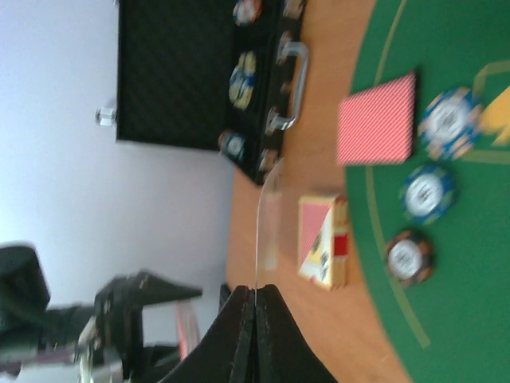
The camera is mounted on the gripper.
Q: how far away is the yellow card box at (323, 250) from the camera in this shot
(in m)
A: Around 0.329 m.
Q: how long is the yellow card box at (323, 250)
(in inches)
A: Roughly 3.8 in.
